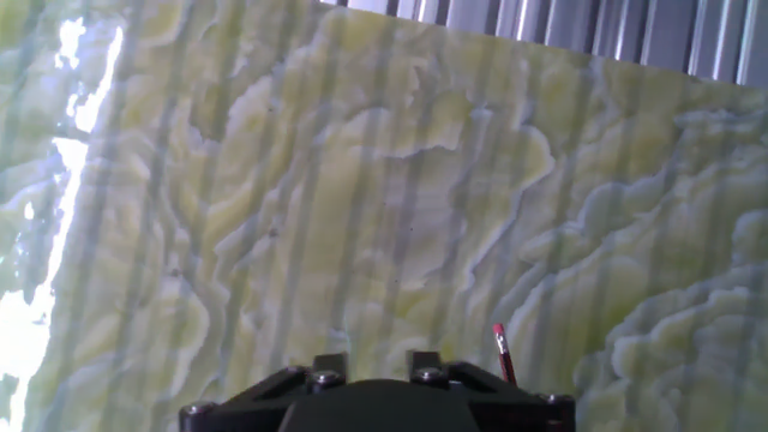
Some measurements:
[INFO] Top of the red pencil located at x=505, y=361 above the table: 4.7 centimetres.
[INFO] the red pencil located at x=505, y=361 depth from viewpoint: 37.3 centimetres.
